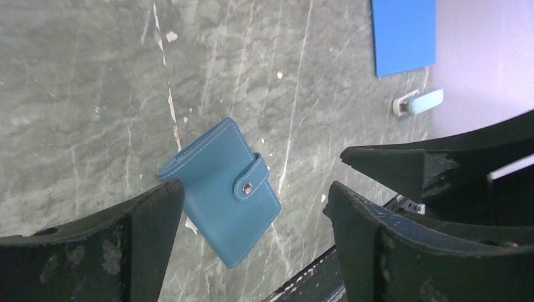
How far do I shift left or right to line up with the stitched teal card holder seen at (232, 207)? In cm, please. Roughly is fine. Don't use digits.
two centimetres to the left
